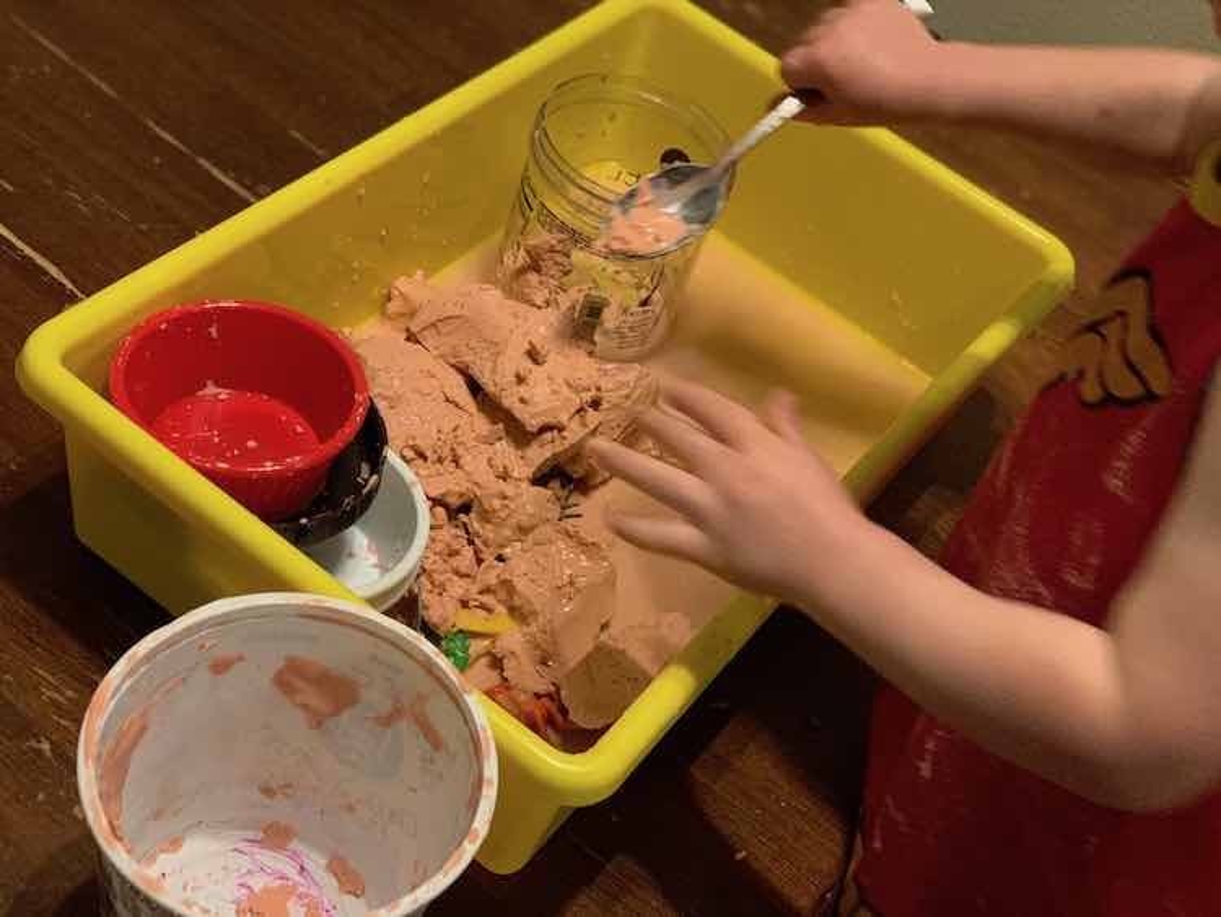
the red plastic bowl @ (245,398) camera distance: 106.4 cm
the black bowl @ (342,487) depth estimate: 103.1 cm
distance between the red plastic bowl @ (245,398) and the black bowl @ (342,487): 7.0 cm
